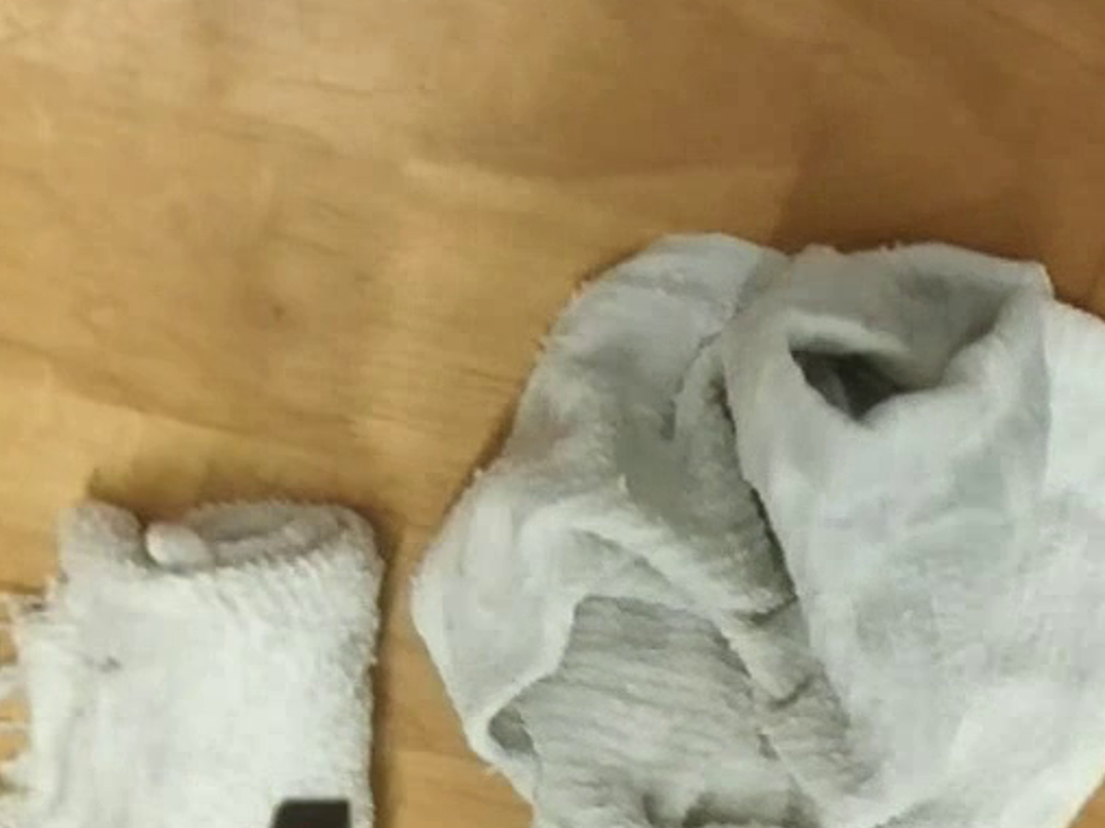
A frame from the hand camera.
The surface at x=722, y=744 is 5.4 cm above the tabletop.
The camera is 38.2 cm above the tabletop.
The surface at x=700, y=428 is 4.1 cm above the tabletop.
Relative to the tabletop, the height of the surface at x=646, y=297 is 1.6 cm.
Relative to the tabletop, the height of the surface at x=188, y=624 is 5.6 cm.
